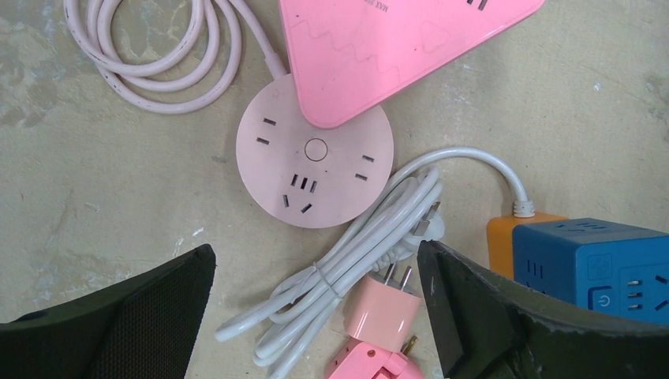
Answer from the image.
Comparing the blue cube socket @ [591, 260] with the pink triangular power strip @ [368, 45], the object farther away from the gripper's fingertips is the blue cube socket.
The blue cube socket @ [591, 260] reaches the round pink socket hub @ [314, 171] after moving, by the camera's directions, 14.4 cm to the left, 4.8 cm up and 4.6 cm forward.
